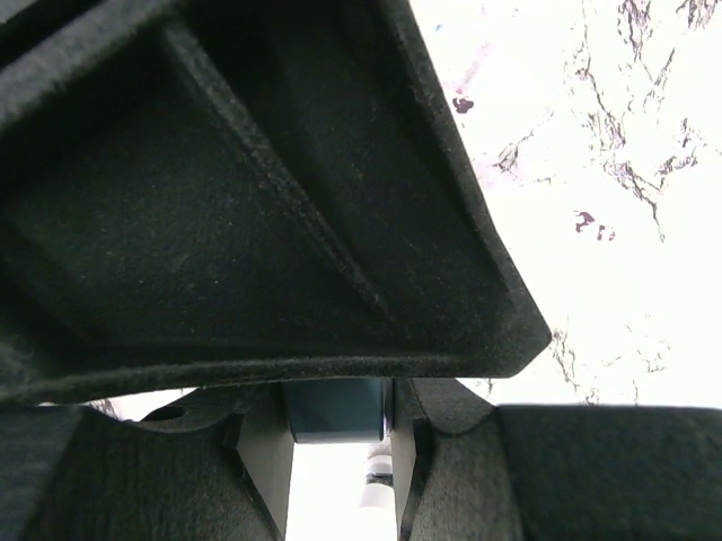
[request] Is the spot at pixel (617, 334) set back farther from the camera than the spot at pixel (452, 145)?
[reply] yes
[request] dist the spot at pixel (512, 328) to the spot at pixel (375, 318)?
[reply] 0.027 m
[request] what is distance of the spot at pixel (375, 318) to the camera
[reply] 0.070 m
[request] How much more distant than the spot at pixel (537, 46) is the spot at pixel (310, 497)?
[reply] 0.052 m
[request] The spot at pixel (216, 271) — depth?
[reply] 0.061 m
[request] How far from the camera would you say the spot at pixel (512, 328) is?
[reply] 0.079 m
[request] Distance between the spot at pixel (452, 145) and the spot at pixel (537, 46) please
[reply] 0.176 m
